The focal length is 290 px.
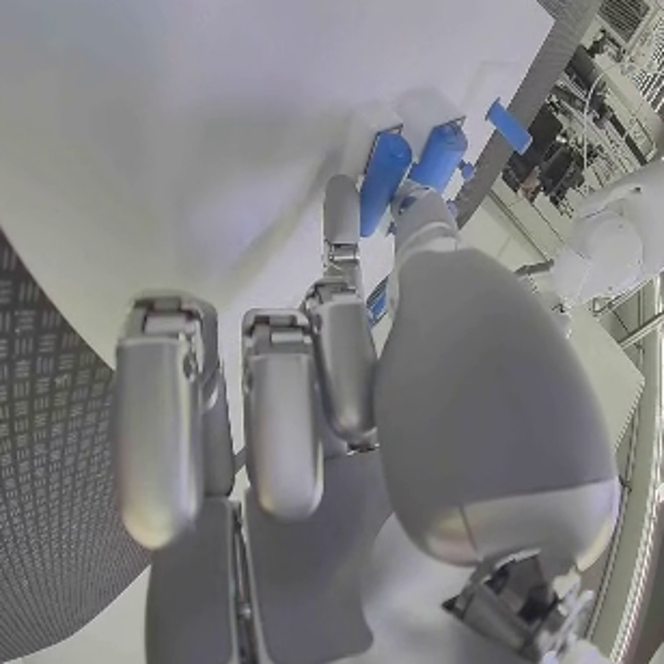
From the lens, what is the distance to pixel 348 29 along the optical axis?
2.71 inches

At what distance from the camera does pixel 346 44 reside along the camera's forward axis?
0.239ft

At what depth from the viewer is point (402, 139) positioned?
0.097 metres

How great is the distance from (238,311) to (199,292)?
0.033 meters

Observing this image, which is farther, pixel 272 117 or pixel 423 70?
pixel 423 70

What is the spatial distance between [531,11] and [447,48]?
0.118 meters

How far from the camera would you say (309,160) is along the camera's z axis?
0.339ft

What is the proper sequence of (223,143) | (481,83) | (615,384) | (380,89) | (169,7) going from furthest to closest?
(615,384) > (481,83) > (380,89) > (223,143) > (169,7)

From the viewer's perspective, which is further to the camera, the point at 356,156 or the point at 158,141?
the point at 356,156

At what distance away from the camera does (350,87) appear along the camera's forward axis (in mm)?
88

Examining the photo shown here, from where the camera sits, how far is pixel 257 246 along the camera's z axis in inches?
4.69

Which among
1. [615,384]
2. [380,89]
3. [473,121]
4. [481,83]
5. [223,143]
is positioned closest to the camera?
[223,143]

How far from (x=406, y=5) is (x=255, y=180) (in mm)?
74

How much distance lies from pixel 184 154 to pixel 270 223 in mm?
49

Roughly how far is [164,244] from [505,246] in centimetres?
132.4

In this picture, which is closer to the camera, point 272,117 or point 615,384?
point 272,117

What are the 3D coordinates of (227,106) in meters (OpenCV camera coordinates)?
(-0.030, -0.046, 0.066)

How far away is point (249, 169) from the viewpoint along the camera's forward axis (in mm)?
86

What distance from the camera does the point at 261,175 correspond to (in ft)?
0.304

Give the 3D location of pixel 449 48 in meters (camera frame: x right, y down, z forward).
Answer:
(0.053, -0.110, 0.104)

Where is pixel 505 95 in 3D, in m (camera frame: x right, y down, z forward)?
(0.158, -0.177, 0.199)

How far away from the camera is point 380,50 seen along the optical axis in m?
0.083

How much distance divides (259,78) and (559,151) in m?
1.861
